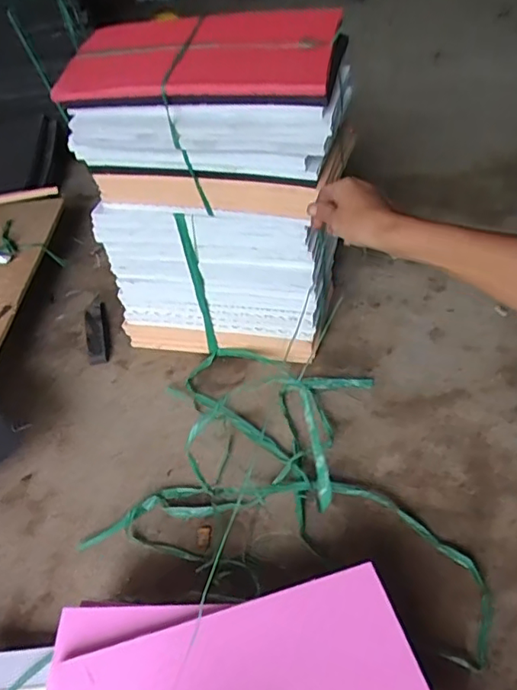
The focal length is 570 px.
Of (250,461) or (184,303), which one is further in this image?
(184,303)

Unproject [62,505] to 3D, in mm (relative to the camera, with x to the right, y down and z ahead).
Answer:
(-239, 196, 693)

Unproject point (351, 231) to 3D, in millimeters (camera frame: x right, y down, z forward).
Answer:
(83, -101, 506)

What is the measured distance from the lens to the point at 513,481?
645 mm

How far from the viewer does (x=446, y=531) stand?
614mm

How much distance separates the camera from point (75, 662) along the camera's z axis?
0.470 m

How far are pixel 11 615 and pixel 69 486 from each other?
158 millimetres

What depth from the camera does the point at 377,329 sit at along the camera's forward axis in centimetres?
85.7

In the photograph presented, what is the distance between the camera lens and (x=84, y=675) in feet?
1.521

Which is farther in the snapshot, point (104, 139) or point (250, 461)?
point (250, 461)

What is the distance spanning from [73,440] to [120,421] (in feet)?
0.216

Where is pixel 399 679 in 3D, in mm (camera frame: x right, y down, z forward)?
(112, 266, 454)

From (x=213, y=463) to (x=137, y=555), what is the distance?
0.138 m

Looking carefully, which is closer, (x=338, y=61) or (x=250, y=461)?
(x=338, y=61)

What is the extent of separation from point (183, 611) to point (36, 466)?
1.081ft

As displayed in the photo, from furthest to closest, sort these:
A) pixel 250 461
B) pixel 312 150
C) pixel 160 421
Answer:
1. pixel 160 421
2. pixel 250 461
3. pixel 312 150

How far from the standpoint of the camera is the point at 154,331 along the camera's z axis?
85.6 centimetres

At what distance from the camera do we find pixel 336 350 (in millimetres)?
827

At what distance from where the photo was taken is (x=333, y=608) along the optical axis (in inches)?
19.21

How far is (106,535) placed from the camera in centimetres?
65.0

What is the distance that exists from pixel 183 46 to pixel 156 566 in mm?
555

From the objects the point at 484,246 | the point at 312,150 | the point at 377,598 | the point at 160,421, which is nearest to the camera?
the point at 484,246

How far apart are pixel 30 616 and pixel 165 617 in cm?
19.2
